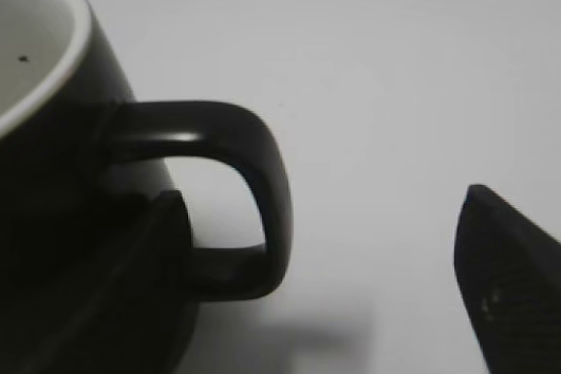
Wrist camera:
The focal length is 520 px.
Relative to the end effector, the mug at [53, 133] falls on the left.
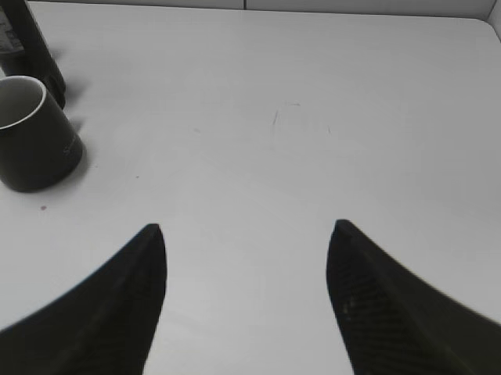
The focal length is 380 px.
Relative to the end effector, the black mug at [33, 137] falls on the left.
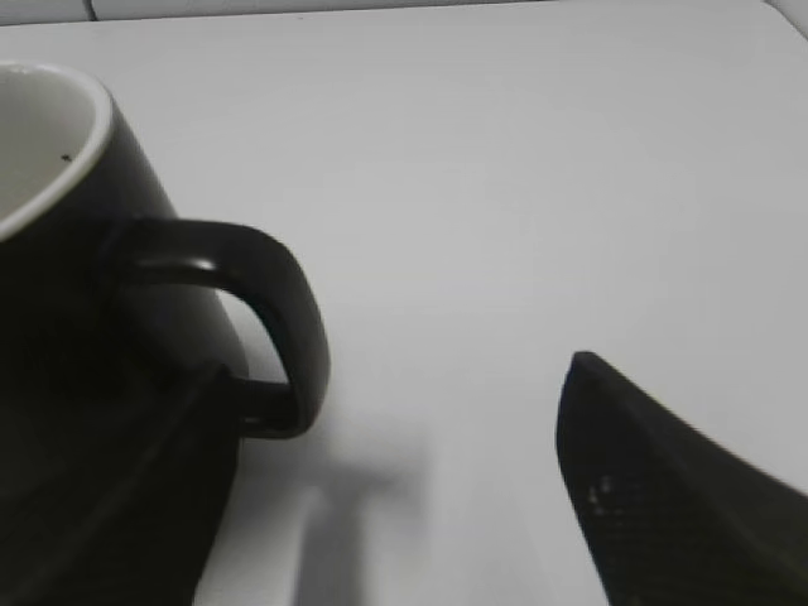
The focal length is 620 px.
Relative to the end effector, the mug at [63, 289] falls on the left.
